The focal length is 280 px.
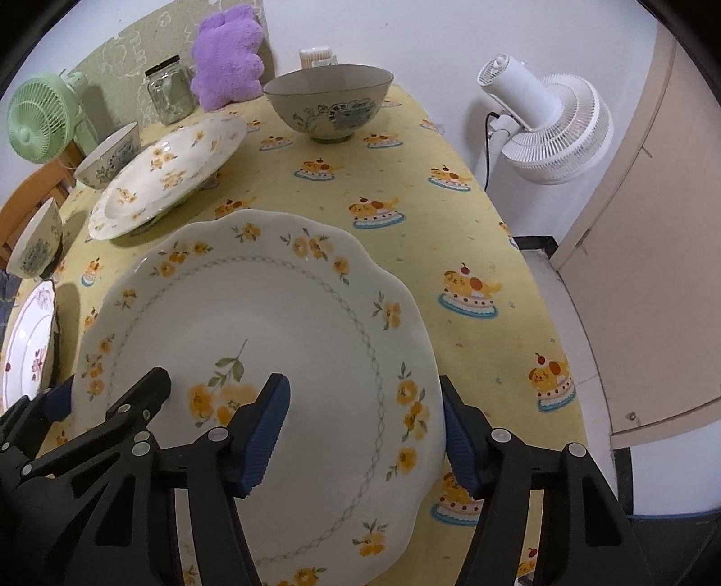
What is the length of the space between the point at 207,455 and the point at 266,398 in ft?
0.115

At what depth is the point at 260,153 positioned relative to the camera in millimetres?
246

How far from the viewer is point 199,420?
0.123 meters

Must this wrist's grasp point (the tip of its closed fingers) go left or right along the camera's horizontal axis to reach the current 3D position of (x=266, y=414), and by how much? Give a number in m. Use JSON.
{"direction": "left", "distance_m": 0.033}

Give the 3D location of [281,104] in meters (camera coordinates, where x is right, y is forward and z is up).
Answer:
(-0.067, 0.186, 0.177)

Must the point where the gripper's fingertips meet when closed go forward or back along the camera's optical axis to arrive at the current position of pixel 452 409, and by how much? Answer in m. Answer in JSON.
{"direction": "back", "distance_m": 0.038}

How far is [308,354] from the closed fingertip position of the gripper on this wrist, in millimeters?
31

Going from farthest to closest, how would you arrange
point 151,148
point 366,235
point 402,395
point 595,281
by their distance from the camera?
point 595,281 → point 151,148 → point 366,235 → point 402,395

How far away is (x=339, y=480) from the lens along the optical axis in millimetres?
105

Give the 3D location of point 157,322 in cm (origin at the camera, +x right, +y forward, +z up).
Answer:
(-12.7, 14.1, -0.8)

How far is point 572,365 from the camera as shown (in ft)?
2.733

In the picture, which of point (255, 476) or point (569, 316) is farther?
point (569, 316)

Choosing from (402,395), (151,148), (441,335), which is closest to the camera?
(402,395)

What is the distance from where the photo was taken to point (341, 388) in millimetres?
125

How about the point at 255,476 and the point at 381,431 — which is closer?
the point at 255,476

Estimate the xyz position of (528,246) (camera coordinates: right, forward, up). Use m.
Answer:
(0.761, 1.055, 0.282)

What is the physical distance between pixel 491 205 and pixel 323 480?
225mm

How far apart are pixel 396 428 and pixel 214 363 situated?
102mm

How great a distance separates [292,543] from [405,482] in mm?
62

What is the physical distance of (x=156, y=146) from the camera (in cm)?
24.2

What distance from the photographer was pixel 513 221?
0.914 meters

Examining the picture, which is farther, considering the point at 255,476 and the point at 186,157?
the point at 186,157

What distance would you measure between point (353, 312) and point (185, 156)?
0.997 ft

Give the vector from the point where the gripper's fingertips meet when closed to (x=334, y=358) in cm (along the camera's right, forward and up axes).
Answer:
(-1.3, 0.2, 1.3)

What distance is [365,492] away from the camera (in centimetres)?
9.9

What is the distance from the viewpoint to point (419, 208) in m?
0.195

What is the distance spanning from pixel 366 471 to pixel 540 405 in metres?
0.101
